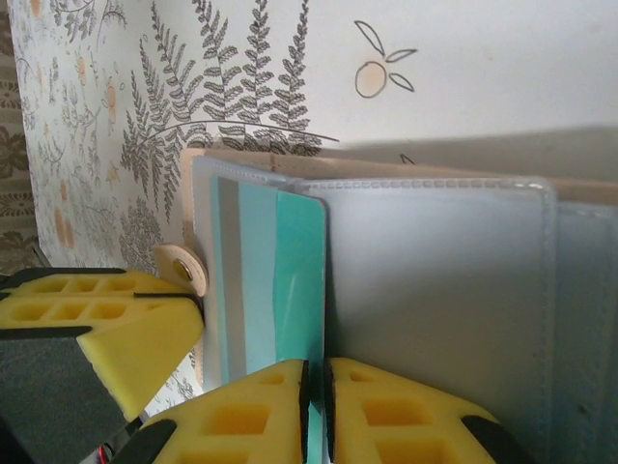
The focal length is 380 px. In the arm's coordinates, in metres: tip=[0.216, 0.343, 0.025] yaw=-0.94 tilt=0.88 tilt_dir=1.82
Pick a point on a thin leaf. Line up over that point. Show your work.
Thin leaf: at (368, 31)
Going straight down, the gripper lands at: (322, 372)
Error right in the image ~ 0.007 m
Error up in the image ~ 0.080 m
Image right, in the arm's axes = (cos(yaw), sin(yaw)) = (cos(-0.94), sin(-0.94)) = (0.590, -0.808)
Image up, in the arm's axes = (-sin(yaw), cos(yaw)) = (0.808, 0.590)
Move = error right * image right + error up * image up = 0.007 * (0.590, -0.808) + 0.080 * (0.808, 0.590) = (0.069, 0.042) m
Target = tip + move = (0.216, 0.343) + (0.069, 0.042) = (0.285, 0.385) m
Length of the move = sqrt(0.069**2 + 0.042**2) = 0.081 m
Lined up to begin with (within 0.02 m)? 0.081 >= 0.02, so no
